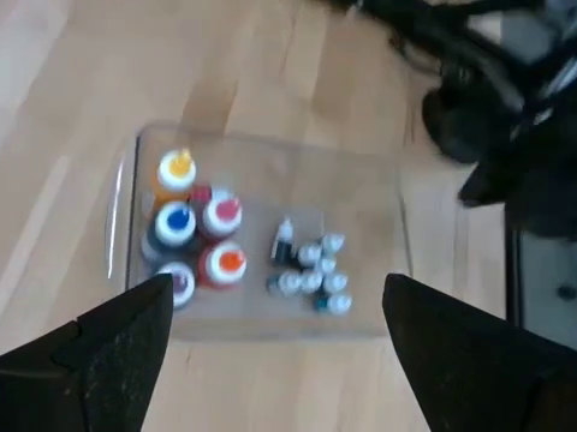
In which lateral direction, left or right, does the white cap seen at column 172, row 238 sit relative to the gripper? left
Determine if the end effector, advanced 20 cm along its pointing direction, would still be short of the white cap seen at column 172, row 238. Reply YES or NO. NO
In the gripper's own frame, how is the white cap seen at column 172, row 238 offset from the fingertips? left by 6.3 cm, down by 5.4 cm and forward by 16.7 cm
